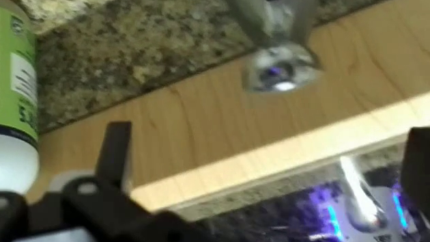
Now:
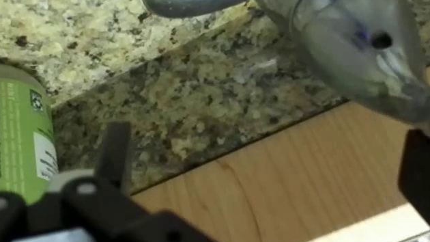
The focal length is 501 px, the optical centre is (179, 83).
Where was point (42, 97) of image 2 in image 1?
[24, 23]
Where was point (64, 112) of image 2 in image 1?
[49, 38]
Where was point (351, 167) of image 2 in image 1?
[273, 96]
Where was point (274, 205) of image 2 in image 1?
[205, 125]
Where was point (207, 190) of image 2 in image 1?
[154, 110]
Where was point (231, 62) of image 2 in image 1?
[190, 0]
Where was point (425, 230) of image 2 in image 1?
[329, 153]
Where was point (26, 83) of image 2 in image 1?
[8, 10]
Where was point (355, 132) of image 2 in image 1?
hidden
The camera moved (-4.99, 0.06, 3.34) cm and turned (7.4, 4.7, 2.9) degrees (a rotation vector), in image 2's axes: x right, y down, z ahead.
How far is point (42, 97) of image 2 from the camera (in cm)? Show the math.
Match in image 1: (24, 23)
Lens distortion: small
Without the rotation = (24, 23) rotated by (-7.4, -4.7, -2.9) degrees = (-23, 96)
Parallax in x = -23 - 42 = -65 px
Pixels from centre = -23 - 179 = -202 px
Depth = (focal length × move right - pixels from centre × move ahead) / parallax = (501 × (-4.99) - (-202) × 3.34) / (-65) = (-2499.99 - (-674.68)) / (-65) = -1825.31 / (-65) = 28.1 cm
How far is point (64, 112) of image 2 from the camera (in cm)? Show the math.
Match in image 1: (49, 38)
Lens distortion: small
Without the rotation = (49, 38) rotated by (-7.4, -4.7, -2.9) degrees = (4, 110)
Parallax in x = 4 - 64 = -60 px
Pixels from centre = 4 - 179 = -175 px
Depth = (focal length × move right - pixels from centre × move ahead) / parallax = (501 × (-4.99) - (-175) × 3.34) / (-60) = (-2499.99 - (-584.5)) / (-60) = -1915.49 / (-60) = 31.9 cm
